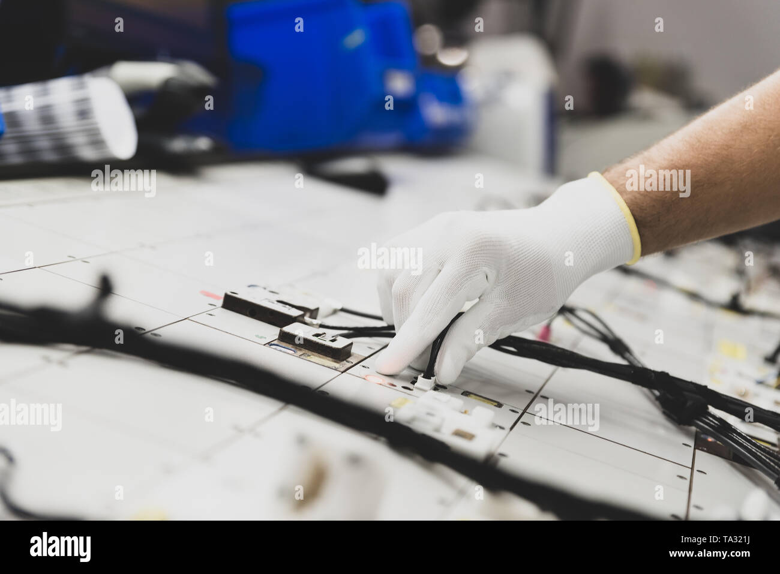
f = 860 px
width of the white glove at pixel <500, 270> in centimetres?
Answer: 8.5 cm
